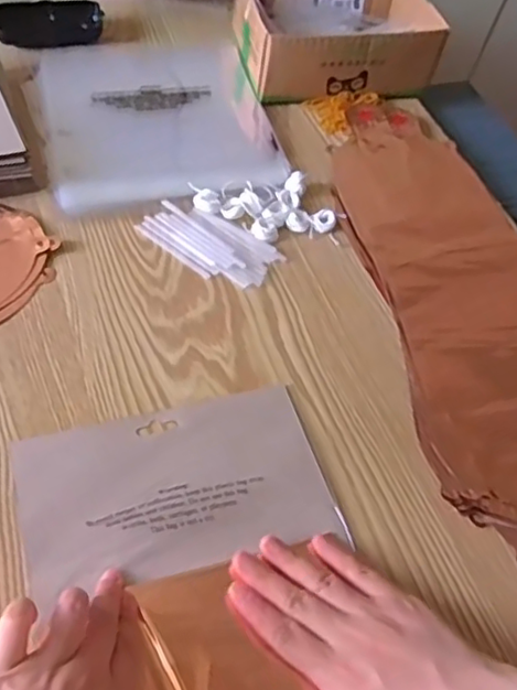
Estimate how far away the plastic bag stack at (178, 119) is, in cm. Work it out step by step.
Endpoints: (47, 161), (289, 161)
Actual span ≈ 22.9 cm
Apparent span = 289 − 47 = 242 px
Focal length ≈ 690 px
Depth = focal length × actual span ÷ apparent span = 690 × 22.9 ÷ 242 = 65.3 cm
